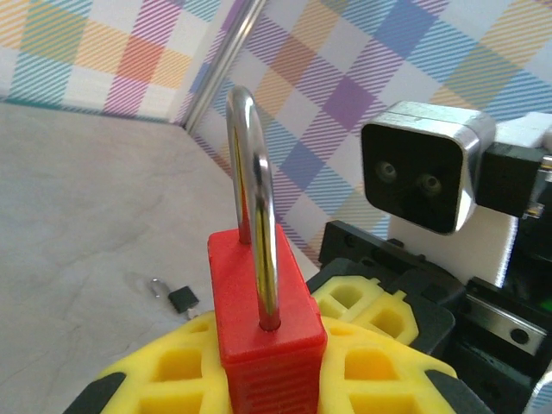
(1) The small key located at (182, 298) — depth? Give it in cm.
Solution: The depth is 44.0 cm.
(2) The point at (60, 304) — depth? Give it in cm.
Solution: The depth is 35.2 cm.
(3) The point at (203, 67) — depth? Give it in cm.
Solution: The depth is 86.0 cm.
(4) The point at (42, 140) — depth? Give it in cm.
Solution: The depth is 53.6 cm.
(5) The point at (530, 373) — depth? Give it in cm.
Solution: The depth is 12.6 cm.
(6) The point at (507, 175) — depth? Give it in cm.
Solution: The depth is 10.9 cm.
